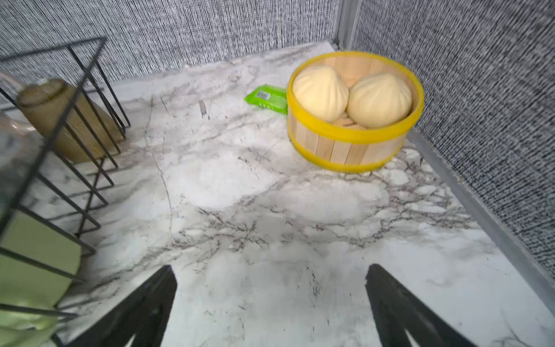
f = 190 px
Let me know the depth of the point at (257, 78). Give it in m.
It's 0.395 metres away.
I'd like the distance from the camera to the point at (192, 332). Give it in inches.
About 6.8 inches from the camera.
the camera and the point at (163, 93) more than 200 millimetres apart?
yes
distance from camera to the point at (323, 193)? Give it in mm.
The camera is 238 millimetres from the point at (323, 193).
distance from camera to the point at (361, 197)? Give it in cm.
23.0 centimetres from the camera.
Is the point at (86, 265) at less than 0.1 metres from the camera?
no
